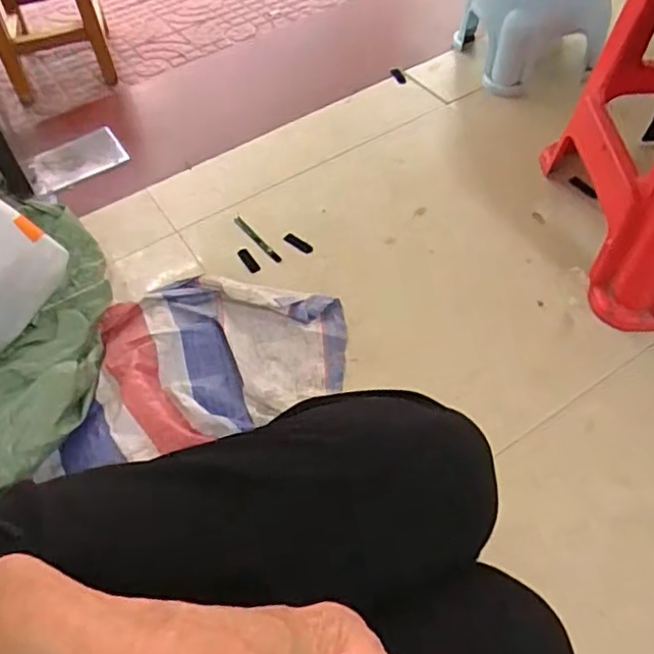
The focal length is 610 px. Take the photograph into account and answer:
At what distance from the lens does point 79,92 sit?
1.24 m

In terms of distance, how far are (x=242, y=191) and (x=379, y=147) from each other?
0.929 ft

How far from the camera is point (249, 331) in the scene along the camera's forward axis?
88.2 cm

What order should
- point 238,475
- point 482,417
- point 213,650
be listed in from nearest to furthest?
point 213,650 < point 238,475 < point 482,417

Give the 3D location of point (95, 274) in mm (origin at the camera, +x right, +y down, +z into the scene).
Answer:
(-355, -81, 923)

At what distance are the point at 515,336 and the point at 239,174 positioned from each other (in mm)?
544

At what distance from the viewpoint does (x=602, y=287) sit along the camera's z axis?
0.89m

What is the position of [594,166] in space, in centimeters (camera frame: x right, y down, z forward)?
(41.6, -25.1, 95.7)

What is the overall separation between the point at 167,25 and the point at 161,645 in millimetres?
1543

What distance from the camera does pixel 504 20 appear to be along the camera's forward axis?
3.947 feet

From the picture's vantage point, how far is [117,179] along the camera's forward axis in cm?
112.5

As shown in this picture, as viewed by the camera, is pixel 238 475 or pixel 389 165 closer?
pixel 238 475

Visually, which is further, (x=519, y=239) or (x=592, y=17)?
(x=592, y=17)

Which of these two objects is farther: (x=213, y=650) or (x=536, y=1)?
(x=536, y=1)

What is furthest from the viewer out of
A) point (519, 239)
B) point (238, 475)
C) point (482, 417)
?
point (519, 239)

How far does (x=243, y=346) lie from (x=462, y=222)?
16.51 inches

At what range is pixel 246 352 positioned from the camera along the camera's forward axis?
85.3 centimetres

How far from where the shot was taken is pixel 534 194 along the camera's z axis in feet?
3.44

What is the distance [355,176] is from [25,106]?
0.73m

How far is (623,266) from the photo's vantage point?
84.8 centimetres

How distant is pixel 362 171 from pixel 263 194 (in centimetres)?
18.4

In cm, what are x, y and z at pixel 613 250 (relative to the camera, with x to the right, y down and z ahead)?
(39.7, -10.8, 85.9)

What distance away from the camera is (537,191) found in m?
1.05
